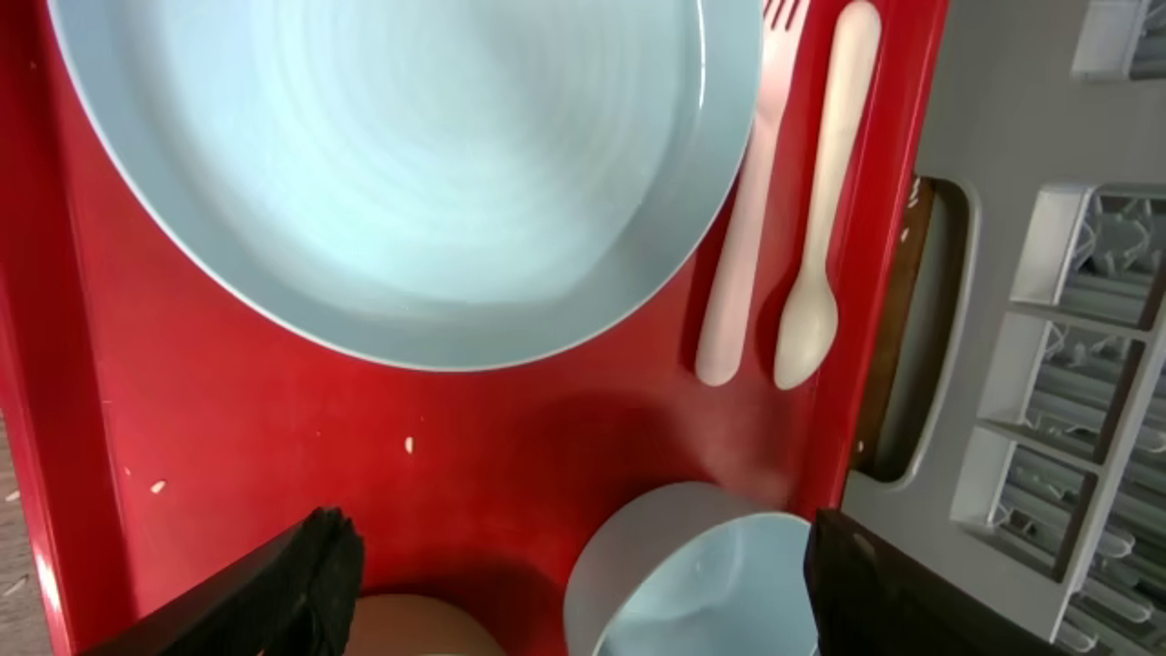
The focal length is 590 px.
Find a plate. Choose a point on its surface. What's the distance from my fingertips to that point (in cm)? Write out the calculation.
Where the fingertips would meet: at (578, 539), depth ≈ 9.5 cm
Plate: at (365, 164), depth ≈ 17.0 cm
Ahead = object depth − fingertip depth = 17.0 − 9.5 = 7.5 cm
Right of the fingertips ≈ -6.2 cm
Down from the fingertips ≈ -8.1 cm
Total distance = √(ahead² + right² + down²) = √(7.5² + (-6.2)² + (-8.1)²) = 12.7 cm
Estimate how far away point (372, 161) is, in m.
0.171
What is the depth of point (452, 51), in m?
0.172
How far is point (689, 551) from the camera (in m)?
0.266
